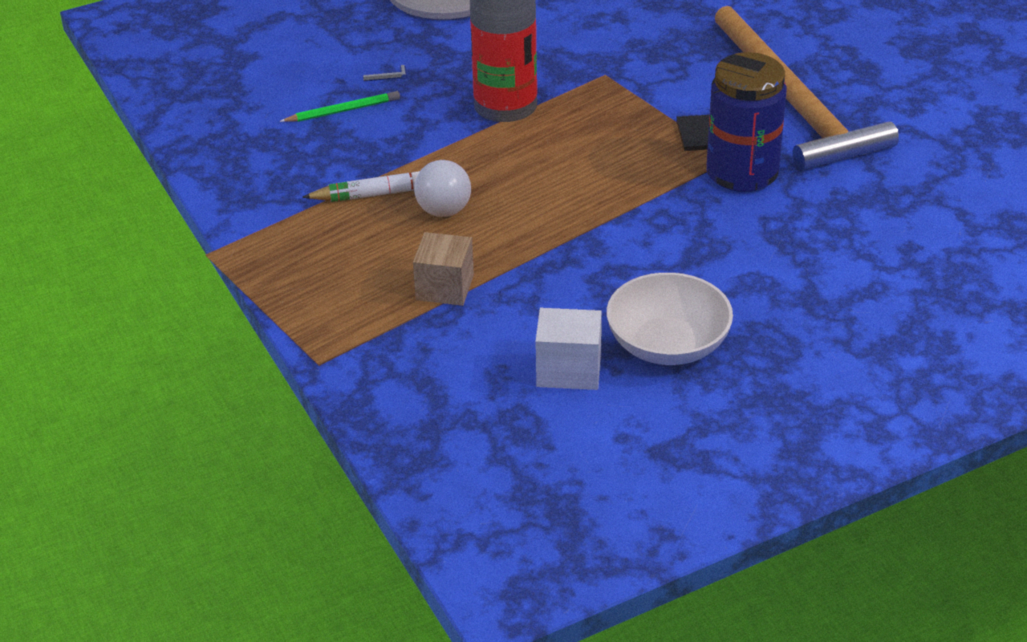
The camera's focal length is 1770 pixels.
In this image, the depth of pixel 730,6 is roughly 2.04m.
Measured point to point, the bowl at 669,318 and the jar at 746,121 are 0.23m apart.
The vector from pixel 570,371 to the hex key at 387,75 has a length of 0.55m.
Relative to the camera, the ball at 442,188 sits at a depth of 1.74m.
